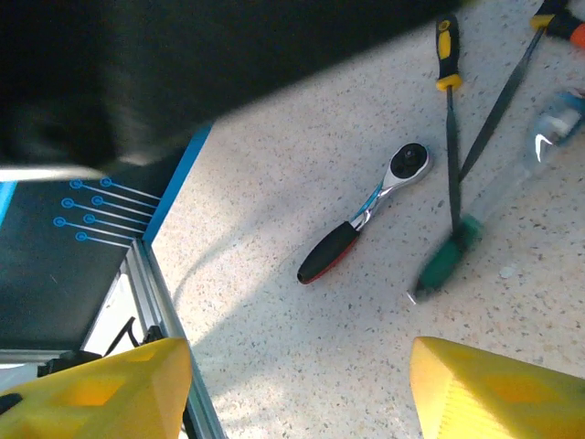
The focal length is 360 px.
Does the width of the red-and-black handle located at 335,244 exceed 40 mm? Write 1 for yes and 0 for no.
0

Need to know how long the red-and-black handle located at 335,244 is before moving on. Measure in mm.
68 mm or so.

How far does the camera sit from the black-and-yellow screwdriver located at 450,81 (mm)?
Roughly 267 mm from the viewpoint.

